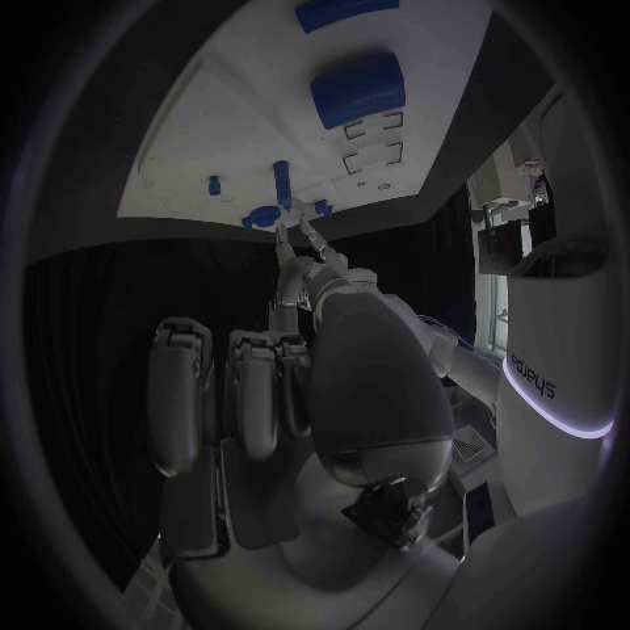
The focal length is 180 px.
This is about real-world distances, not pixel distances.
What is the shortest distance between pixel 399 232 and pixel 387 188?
0.907 meters

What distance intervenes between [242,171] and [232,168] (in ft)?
0.038

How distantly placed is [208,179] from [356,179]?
21.0cm

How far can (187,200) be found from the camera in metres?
0.187

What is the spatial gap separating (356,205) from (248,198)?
0.808 feet

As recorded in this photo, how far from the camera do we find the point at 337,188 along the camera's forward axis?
0.903 feet

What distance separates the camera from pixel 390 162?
173mm

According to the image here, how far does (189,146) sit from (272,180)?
114mm

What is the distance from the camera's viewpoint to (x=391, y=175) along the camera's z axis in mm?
237

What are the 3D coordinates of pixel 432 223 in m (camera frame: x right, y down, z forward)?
(0.912, -0.537, 1.098)

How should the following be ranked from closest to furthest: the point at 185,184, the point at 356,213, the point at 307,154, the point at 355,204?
the point at 185,184
the point at 307,154
the point at 355,204
the point at 356,213

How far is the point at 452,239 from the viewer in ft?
3.619

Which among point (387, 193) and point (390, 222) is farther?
point (390, 222)

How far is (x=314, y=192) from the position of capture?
27.5 centimetres

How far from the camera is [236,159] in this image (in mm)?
137

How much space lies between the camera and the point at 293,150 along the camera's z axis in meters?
0.148

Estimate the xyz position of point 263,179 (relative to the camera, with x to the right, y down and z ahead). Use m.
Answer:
(-0.059, -0.129, 0.187)

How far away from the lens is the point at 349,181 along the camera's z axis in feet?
0.831

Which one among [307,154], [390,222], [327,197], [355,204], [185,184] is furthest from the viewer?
[390,222]

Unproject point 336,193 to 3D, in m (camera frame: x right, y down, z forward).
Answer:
(0.045, -0.173, 0.294)

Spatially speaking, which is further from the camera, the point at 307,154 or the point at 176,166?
the point at 307,154

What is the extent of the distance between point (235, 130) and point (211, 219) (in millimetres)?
219

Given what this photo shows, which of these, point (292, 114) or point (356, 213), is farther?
point (356, 213)
